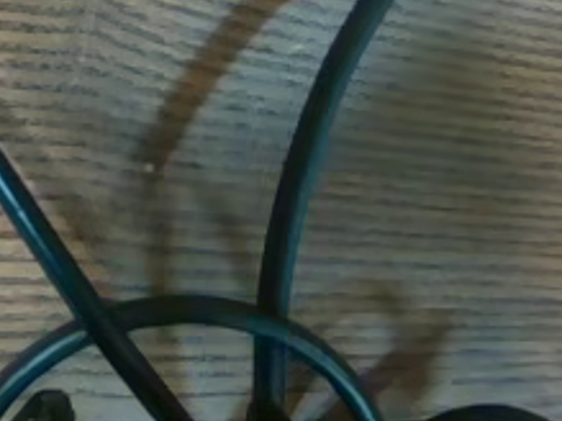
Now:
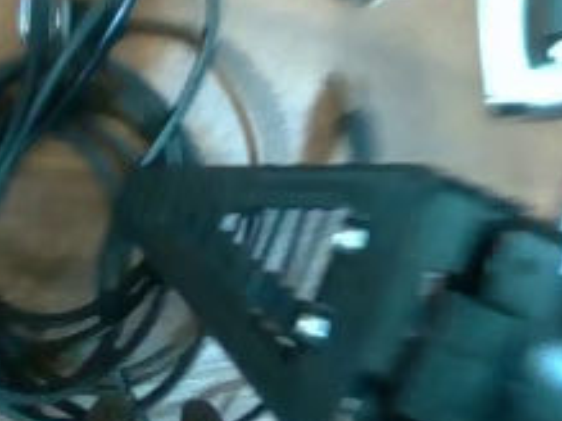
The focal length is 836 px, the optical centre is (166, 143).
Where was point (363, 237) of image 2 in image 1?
moved
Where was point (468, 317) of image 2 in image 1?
moved
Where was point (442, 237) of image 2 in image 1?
moved
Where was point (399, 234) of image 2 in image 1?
moved
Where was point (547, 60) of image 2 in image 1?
moved
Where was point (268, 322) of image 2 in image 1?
moved
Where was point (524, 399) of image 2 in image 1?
out of view
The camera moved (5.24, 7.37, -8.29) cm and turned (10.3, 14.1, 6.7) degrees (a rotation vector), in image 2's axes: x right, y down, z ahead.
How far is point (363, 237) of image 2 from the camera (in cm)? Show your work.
In image 1: it moved, so can't triangulate
Depth: about 17.8 cm
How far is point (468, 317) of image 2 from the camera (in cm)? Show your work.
In image 1: it moved, so can't triangulate
Depth: about 16.5 cm
